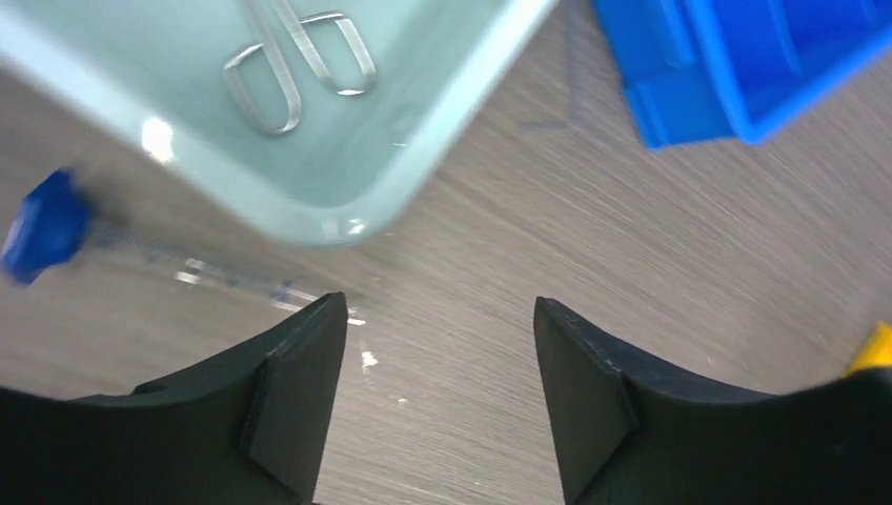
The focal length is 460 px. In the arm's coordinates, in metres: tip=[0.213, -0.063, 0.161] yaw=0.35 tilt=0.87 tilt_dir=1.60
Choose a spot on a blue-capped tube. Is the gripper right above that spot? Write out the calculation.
Blue-capped tube: at (46, 221)
Spot straight below the gripper: (357, 268)
Error right in the image ≈ -0.143 m
Error up in the image ≈ 0.029 m
Image right, in the arm's axes = (cos(yaw), sin(yaw)) = (cos(0.35), sin(0.35)) = (0.939, 0.343)
Image up, in the arm's axes = (-sin(yaw), cos(yaw)) = (-0.343, 0.939)
Move = error right · image right + error up · image up = -0.143 · (0.939, 0.343) + 0.029 · (-0.343, 0.939) = (-0.144, -0.022) m
Goal = tip + move = (0.213, -0.063) + (-0.144, -0.022) = (0.069, -0.085) m
Distance to move = √((-0.144)² + (-0.022)²) = 0.146 m
Lined up (within 0.02 m)? 0.146 ≥ 0.02, so no
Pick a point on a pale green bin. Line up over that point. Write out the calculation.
Pale green bin: at (317, 216)
Spot straight below the gripper: (357, 268)
Error right in the image ≈ -0.038 m
Error up in the image ≈ 0.030 m
Image right, in the arm's axes = (cos(yaw), sin(yaw)) = (cos(0.35), sin(0.35)) = (0.939, 0.343)
Image up, in the arm's axes = (-sin(yaw), cos(yaw)) = (-0.343, 0.939)
Move = error right · image right + error up · image up = -0.038 · (0.939, 0.343) + 0.030 · (-0.343, 0.939) = (-0.046, 0.015) m
Goal = tip + move = (0.213, -0.063) + (-0.046, 0.015) = (0.167, -0.048) m
Distance to move = √((-0.046)² + 0.015²) = 0.048 m
Lined up before the move (within 0.02 m)? 0.048 ≥ 0.02, so no
